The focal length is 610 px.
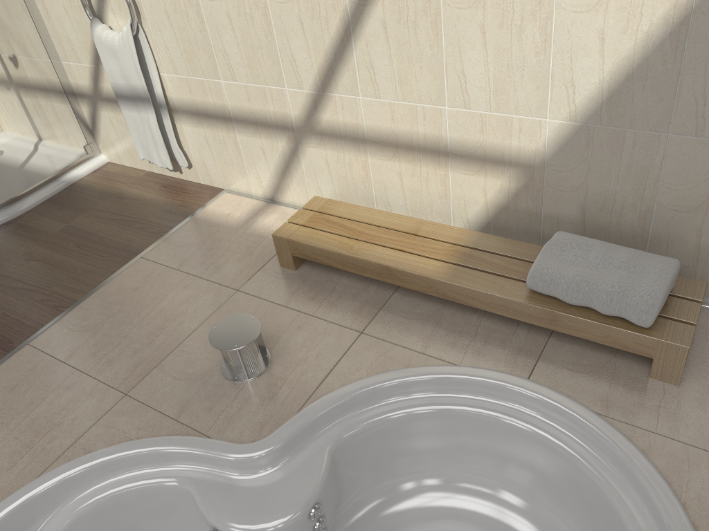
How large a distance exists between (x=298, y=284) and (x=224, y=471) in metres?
0.70

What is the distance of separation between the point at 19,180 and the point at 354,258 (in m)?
1.72

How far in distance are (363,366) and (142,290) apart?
904mm

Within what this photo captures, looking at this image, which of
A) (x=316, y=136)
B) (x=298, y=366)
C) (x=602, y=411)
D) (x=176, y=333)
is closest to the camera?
(x=602, y=411)

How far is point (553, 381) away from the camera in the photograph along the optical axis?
1.60 metres

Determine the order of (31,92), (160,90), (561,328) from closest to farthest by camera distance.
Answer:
(561,328), (160,90), (31,92)

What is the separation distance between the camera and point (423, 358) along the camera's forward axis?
1.73 m

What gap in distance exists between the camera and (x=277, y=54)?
2052 mm

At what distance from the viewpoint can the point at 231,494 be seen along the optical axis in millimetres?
1526

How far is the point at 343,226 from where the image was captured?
2.06 meters

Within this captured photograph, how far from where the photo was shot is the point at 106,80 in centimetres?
265

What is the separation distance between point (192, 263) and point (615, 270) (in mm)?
1431

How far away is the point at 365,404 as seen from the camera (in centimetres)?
167

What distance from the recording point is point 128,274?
2254mm

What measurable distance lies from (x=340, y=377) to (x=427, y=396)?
0.81 feet

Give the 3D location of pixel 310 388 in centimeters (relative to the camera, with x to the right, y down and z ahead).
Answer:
(-12, 34, 170)

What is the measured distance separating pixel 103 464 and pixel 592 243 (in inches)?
55.6

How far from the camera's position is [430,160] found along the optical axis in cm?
197

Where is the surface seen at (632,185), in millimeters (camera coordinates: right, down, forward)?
(750, -216, 1656)

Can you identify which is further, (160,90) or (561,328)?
(160,90)

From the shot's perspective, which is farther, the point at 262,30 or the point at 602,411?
the point at 262,30

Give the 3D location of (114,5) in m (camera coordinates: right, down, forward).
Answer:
(-0.92, -0.99, 2.34)

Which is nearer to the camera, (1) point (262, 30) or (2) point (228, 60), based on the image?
(1) point (262, 30)
